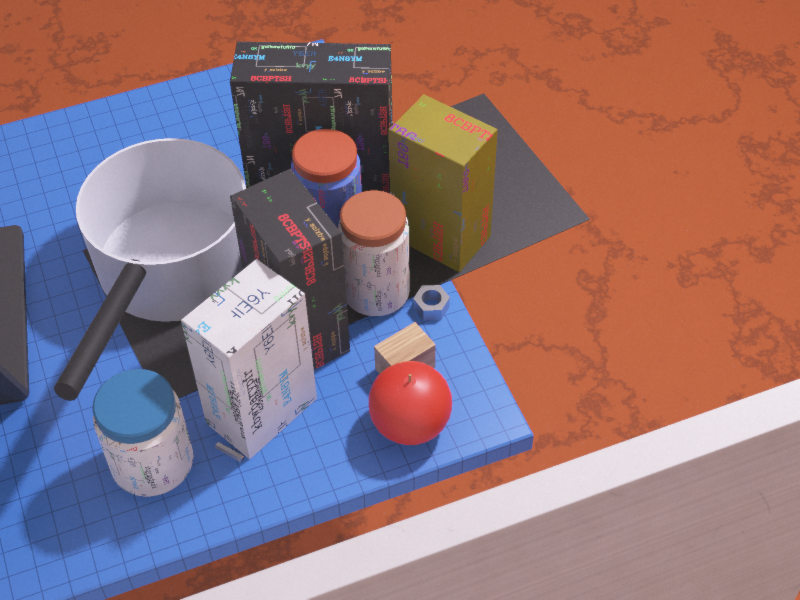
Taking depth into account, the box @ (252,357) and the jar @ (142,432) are 0.11 meters apart.
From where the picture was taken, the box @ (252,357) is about 1.11 meters away.
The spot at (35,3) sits 2.72 meters from the camera.
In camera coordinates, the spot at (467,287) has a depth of 2.24 meters.
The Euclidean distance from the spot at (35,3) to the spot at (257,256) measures 1.78 meters.
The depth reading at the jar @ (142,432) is 1.10 meters.
